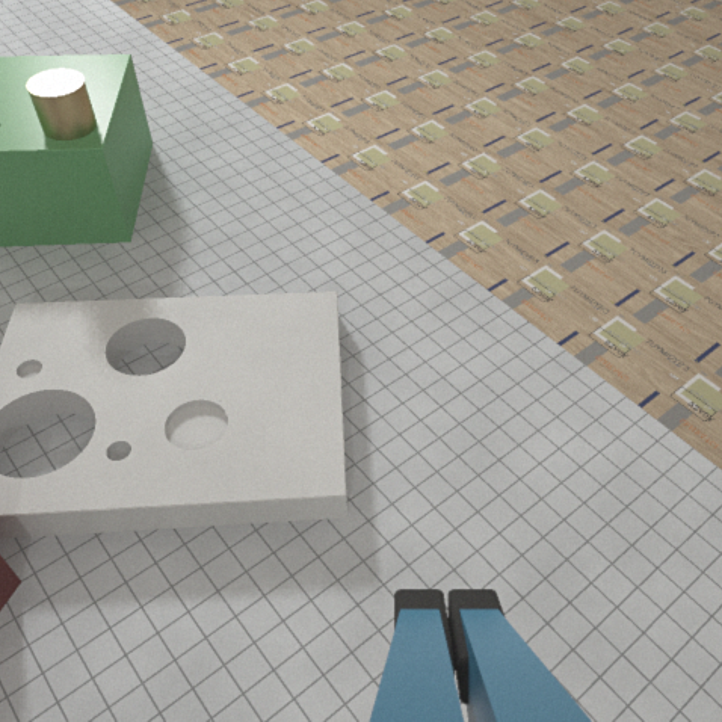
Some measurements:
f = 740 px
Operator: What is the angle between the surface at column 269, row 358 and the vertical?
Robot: ~90 deg
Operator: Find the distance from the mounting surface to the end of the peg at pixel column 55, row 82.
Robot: ~2.5 cm
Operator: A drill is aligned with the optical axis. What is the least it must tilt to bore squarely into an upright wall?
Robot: ~49 deg
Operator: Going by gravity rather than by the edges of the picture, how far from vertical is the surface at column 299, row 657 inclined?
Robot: ~90 deg
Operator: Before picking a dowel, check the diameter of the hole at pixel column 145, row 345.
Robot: ~3.8 cm
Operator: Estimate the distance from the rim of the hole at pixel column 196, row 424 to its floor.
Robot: ~0.4 cm
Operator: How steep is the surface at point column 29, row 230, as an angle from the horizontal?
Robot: ~90 deg
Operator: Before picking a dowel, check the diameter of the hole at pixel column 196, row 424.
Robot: ~2.8 cm
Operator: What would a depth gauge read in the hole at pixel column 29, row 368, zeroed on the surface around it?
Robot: ~0.3 cm
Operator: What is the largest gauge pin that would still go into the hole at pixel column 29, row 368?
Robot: ~1.1 cm
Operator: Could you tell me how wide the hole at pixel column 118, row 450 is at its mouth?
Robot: ~1.0 cm
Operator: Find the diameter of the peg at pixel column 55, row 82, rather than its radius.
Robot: ~2.8 cm
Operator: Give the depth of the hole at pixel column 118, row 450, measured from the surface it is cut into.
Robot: ~0.5 cm
